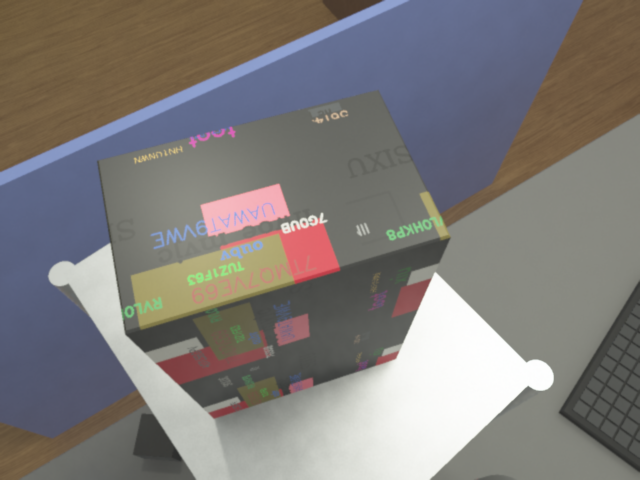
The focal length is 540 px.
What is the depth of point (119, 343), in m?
0.312
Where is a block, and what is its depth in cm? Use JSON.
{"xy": [154, 441], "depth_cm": 65.3}
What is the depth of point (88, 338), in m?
1.111
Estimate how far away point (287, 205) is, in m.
0.180
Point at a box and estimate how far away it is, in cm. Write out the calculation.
Pixel: (272, 250)
Edges: (119, 298), (440, 217)
Size in the image = √((440 - 119)² + (298 - 217)²) = 331 px
True size ≈ 10.4 cm
Depth = focal length × true size / size in the image = 540 × 10.4 / 331 = 17.0 cm
